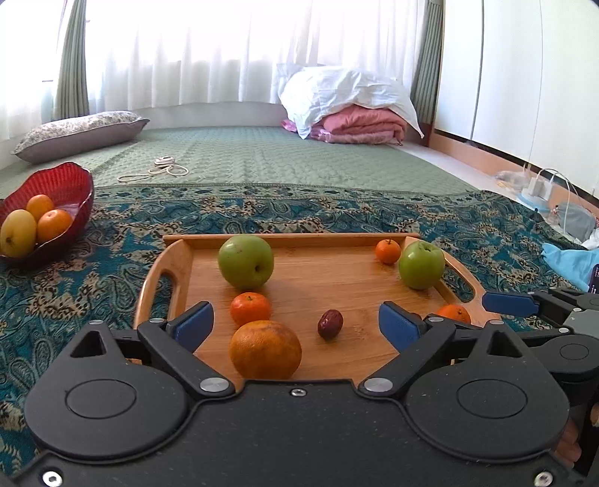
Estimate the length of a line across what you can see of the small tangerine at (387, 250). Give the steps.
Actual span ≈ 3.4 cm
Edge pixels: (381, 263), (393, 240)
Span in the image = √((393 − 381)² + (263 − 240)²) = 26 px
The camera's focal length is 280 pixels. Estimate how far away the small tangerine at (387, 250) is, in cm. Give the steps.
Depth = focal length × actual span ÷ span in the image = 280 × 3.4 ÷ 26 = 36.6 cm
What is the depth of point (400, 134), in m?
1.339
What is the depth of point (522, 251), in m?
0.443
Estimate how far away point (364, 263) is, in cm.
35.9
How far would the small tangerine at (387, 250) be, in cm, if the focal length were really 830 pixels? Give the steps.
Depth = focal length × actual span ÷ span in the image = 830 × 3.4 ÷ 26 = 108.5 cm
